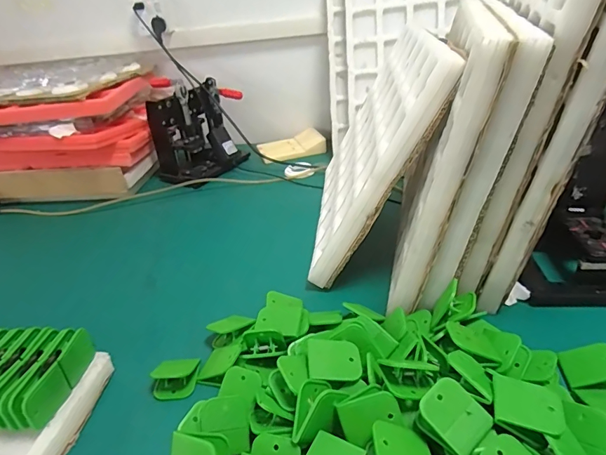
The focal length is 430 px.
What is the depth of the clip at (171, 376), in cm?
50.3
